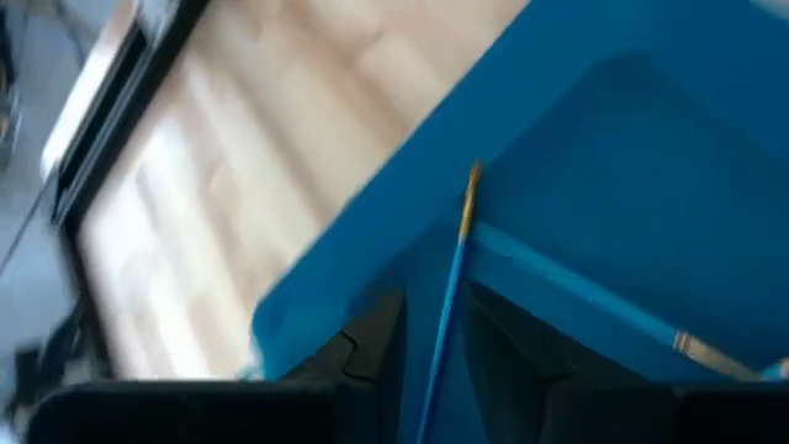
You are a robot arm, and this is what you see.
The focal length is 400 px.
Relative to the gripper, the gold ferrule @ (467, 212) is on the right.
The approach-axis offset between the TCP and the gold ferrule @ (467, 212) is 12.5 centimetres.
